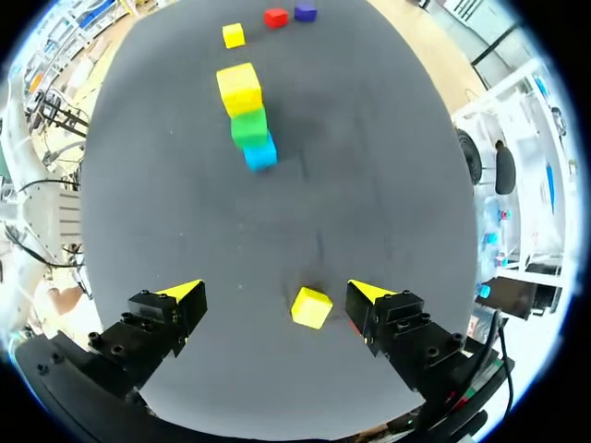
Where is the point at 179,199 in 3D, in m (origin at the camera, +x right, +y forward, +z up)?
(-0.119, 0.204, 0.017)

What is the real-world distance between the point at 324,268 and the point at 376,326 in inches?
5.45

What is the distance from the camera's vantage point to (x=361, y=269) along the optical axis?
0.204m

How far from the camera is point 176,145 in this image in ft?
0.681

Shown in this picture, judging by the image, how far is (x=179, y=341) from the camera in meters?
0.066

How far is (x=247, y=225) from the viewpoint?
204 millimetres

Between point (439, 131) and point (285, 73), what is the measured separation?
0.252m

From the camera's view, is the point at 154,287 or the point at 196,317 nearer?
the point at 196,317

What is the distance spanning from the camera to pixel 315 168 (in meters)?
0.209

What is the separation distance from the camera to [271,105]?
21.2 cm

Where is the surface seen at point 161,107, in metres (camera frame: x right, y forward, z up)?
(-0.174, 0.210, 0.155)

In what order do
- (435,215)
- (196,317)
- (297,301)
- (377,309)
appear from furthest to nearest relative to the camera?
1. (435,215)
2. (297,301)
3. (196,317)
4. (377,309)

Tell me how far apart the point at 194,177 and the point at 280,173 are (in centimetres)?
9.9

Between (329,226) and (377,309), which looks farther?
(329,226)

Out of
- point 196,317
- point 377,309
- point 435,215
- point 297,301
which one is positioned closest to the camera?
point 377,309

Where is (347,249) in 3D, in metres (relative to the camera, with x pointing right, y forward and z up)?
(0.072, 0.205, -0.039)

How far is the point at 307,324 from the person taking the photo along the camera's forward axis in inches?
6.62

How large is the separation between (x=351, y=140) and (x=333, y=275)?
158 mm

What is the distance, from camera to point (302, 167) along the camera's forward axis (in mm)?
208

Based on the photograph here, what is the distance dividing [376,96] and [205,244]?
0.296 meters

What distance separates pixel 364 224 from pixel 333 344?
15.4 centimetres

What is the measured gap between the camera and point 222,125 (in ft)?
0.688

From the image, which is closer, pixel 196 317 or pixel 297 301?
pixel 196 317
